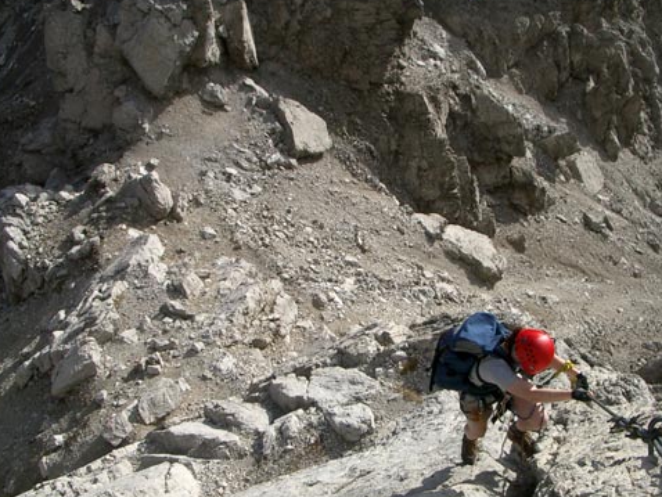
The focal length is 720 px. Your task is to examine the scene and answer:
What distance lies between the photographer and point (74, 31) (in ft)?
54.9

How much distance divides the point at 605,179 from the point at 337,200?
41.2ft

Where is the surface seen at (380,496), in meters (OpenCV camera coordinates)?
(0.42, 2.12, 6.12)

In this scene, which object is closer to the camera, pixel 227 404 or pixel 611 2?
pixel 227 404

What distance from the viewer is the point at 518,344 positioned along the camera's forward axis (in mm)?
5647

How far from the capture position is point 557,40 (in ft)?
84.3

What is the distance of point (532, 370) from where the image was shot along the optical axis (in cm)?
562

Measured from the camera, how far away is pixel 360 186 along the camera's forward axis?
17.9m

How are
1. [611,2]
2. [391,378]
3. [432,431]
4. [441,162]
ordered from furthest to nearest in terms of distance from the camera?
[611,2] > [441,162] > [391,378] > [432,431]

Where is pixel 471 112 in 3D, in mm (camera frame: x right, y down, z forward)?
(4110, -3959, 21130)

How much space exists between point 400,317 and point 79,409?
20.6ft

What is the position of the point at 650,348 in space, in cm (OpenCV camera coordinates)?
(790, 247, 1760)

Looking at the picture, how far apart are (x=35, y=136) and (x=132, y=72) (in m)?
2.75

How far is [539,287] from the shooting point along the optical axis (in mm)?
18885

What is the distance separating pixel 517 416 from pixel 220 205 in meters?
10.1

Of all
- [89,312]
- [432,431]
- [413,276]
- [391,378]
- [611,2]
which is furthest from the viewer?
[611,2]

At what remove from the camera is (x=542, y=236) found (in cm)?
2112

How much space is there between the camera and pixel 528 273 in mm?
19679

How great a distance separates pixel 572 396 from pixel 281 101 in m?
13.3

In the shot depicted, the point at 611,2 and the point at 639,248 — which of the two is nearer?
the point at 639,248

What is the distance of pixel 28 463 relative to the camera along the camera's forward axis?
1057cm

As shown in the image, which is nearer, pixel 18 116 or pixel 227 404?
pixel 227 404

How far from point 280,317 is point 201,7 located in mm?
7816
